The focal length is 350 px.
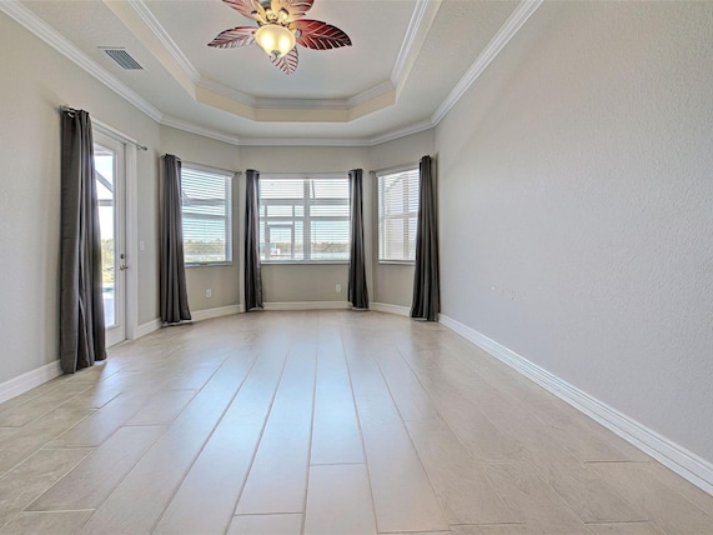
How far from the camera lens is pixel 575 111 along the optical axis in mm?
2298

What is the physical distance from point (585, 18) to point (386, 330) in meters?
3.38

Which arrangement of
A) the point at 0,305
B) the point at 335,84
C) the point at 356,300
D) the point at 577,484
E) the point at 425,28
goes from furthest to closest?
1. the point at 356,300
2. the point at 335,84
3. the point at 425,28
4. the point at 0,305
5. the point at 577,484

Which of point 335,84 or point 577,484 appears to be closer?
point 577,484

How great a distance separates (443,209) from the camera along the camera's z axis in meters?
4.78

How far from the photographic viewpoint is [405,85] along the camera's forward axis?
404cm

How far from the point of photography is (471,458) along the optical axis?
1.70 meters

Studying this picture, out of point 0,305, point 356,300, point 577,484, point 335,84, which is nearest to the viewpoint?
point 577,484

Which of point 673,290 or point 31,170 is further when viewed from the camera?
point 31,170

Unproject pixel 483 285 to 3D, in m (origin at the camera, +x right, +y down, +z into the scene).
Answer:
(1.28, 0.18, 3.64)

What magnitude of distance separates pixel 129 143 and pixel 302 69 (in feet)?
7.18

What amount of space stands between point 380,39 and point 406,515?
3.93 meters

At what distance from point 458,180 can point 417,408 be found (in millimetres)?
2891

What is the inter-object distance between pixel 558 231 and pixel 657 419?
1.19m

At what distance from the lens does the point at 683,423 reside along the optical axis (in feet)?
5.35

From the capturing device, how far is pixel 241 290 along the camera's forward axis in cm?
588

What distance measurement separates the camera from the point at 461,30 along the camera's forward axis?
302cm

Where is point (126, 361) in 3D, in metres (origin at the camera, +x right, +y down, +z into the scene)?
(-2.14, 0.88, 3.20)

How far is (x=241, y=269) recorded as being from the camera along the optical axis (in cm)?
583

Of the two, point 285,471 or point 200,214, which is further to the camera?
point 200,214

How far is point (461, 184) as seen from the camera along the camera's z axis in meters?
4.18

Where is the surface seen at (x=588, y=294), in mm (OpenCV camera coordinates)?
(1387, 161, 2187)

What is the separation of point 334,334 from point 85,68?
3629 millimetres
